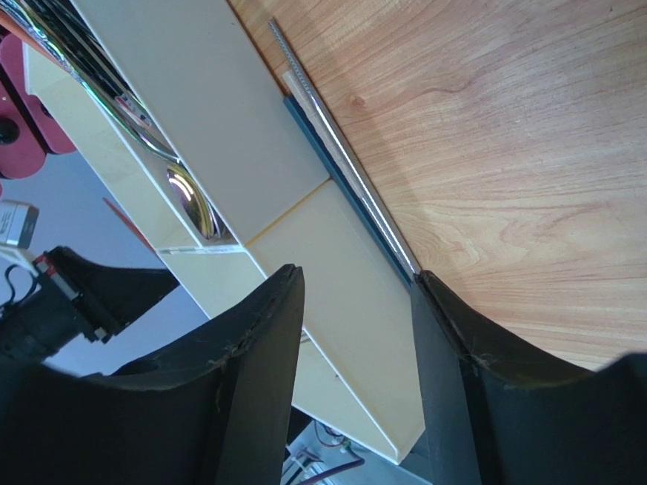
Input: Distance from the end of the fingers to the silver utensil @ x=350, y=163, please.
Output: 12.3 cm
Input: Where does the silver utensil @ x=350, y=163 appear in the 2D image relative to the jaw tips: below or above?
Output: above
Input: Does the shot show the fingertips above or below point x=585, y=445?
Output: above
